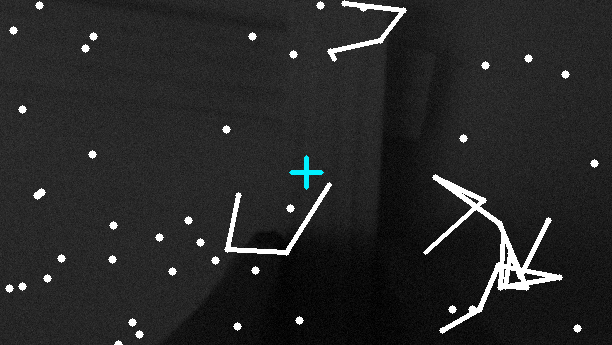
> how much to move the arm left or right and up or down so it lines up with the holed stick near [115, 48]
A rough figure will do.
Left 4 centimetres, then up 4 centimetres
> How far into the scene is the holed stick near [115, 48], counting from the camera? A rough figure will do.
Around 11 centimetres
